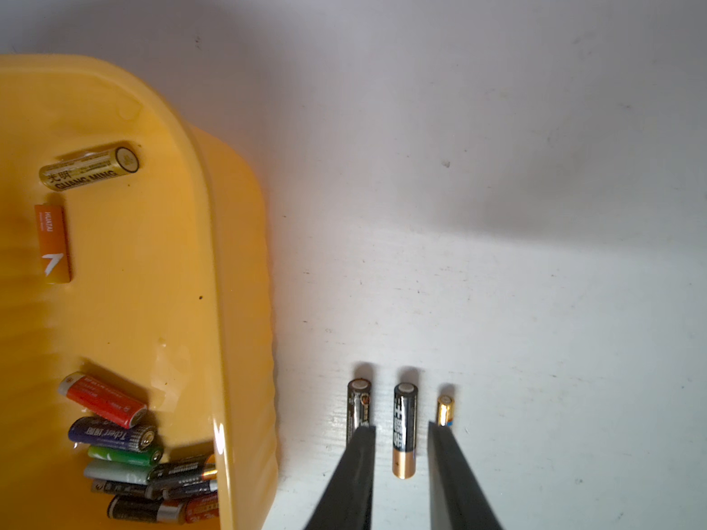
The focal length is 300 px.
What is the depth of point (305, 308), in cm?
17.6
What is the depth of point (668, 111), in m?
0.15
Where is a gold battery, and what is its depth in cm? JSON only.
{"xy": [116, 162], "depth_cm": 16.0}
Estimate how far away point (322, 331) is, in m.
0.18
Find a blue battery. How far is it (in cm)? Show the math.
Pixel: (92, 431)
Endpoints: (70, 427), (153, 440)
Size in pixels = sqrt((153 - 70)**2 + (440 - 427)**2) = 84 px
Physical size ~ 4.9 cm
Distance from the camera = focal length * physical size / size in pixels = 300 * 4.9 / 84 = 17.5 cm
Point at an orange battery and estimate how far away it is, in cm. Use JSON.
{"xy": [50, 212], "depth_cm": 17.2}
